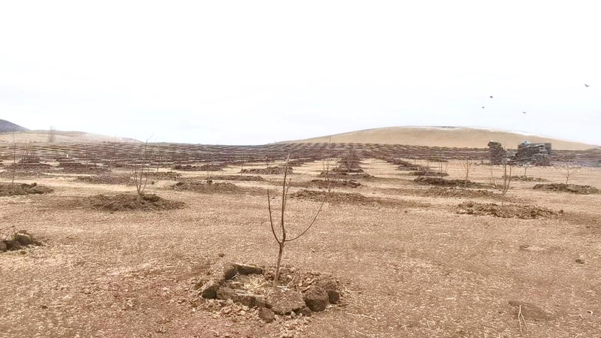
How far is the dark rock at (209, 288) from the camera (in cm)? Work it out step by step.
Edges: (201, 296), (220, 284)
Physical size ≈ 31.5 cm
Size in the image = sqrt((220 - 201)^2 + (296 - 284)^2) = 22 px
Focal length ≈ 360 px
Distance = focal length * physical size / size in the image = 360 * 31.5 / 22 = 515.5 cm
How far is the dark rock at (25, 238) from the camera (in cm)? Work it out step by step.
Edges: (14, 237), (33, 241)
Physical size ≈ 38.0 cm
Size in the image = sqrt((33 - 14)^2 + (241 - 237)^2) = 19 px
Distance = focal length * physical size / size in the image = 360 * 38.0 / 19 = 720.0 cm
